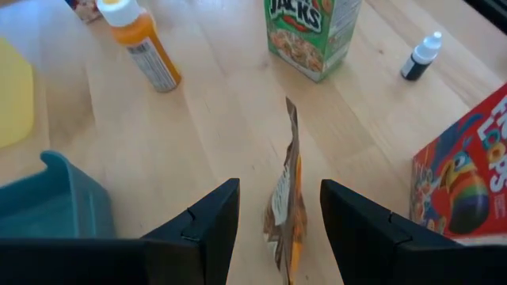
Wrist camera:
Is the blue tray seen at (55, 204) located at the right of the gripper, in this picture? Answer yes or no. no
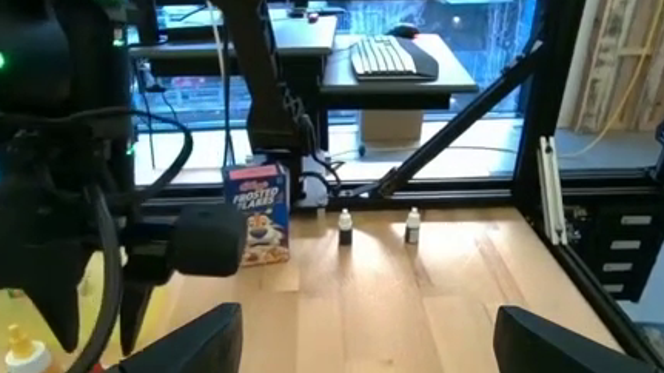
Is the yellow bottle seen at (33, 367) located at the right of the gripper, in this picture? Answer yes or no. no
